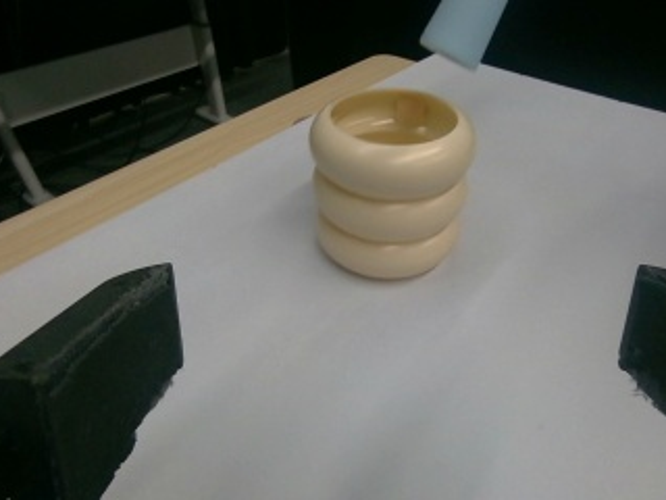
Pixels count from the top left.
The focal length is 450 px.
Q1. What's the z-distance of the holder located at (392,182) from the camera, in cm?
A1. ~25.0 centimetres

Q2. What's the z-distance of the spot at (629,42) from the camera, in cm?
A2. ~63.0 centimetres

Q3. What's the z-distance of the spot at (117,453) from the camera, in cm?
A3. ~6.6 centimetres

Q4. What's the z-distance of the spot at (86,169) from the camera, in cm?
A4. ~169.7 centimetres

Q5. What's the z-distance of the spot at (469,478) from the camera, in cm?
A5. ~21.3 centimetres

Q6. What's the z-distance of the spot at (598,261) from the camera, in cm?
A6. ~31.8 centimetres

